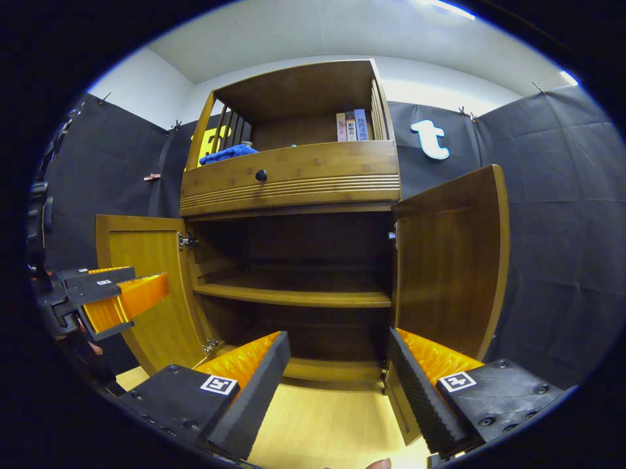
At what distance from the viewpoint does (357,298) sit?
0.381m

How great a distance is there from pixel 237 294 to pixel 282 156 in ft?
1.143

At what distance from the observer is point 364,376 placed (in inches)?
16.04

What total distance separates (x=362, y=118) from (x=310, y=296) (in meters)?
0.559

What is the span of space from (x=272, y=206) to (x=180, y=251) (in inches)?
10.38

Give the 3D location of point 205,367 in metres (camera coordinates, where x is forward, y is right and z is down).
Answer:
(0.081, -0.062, 0.082)

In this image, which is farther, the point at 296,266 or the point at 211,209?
the point at 296,266

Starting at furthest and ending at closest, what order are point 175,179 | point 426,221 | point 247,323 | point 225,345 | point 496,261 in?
point 175,179, point 247,323, point 225,345, point 426,221, point 496,261

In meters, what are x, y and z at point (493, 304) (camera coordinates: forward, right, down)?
(0.084, 0.107, 0.048)

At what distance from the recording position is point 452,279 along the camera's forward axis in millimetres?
140

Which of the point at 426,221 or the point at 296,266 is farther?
the point at 296,266

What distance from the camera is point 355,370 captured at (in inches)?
17.48

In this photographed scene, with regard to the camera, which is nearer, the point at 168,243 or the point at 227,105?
the point at 168,243

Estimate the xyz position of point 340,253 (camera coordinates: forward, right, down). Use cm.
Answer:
(74.5, 9.7, 7.9)

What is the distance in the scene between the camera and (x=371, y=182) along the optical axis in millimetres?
330

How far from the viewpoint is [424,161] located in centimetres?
87.0

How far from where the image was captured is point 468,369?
0.194 ft

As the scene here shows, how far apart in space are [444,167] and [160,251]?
1.183 m

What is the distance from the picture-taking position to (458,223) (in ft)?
0.426

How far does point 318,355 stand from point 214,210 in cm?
53.9

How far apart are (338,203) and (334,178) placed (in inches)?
1.96

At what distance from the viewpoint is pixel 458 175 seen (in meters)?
0.844

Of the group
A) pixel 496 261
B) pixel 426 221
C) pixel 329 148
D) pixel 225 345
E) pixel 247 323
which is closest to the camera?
pixel 496 261
